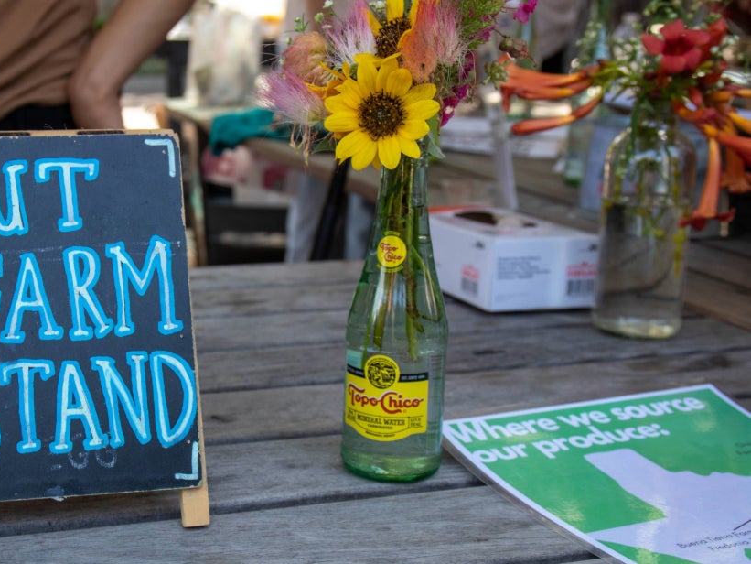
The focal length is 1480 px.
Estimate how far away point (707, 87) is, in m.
1.136
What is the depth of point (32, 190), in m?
0.875
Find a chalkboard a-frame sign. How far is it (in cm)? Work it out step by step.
Position in the image: (59, 319)
Edge pixels: (46, 134), (74, 494)
Size in pixels = sqrt((74 - 46)^2 + (494 - 134)^2) = 361 px
Real size ≈ 21.3 cm
Depth = focal length * real size / size in pixels = 1480 * 21.3 / 361 = 87.3 cm
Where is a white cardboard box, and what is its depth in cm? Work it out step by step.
Position in the image: (512, 260)
Edge pixels: (433, 244), (594, 276)
Size in pixels = sqrt((594 - 433)^2 + (276 - 244)^2) = 164 px
Real size ≈ 14.2 cm
Depth = focal length * real size / size in pixels = 1480 * 14.2 / 164 = 128.1 cm
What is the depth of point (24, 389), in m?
0.869
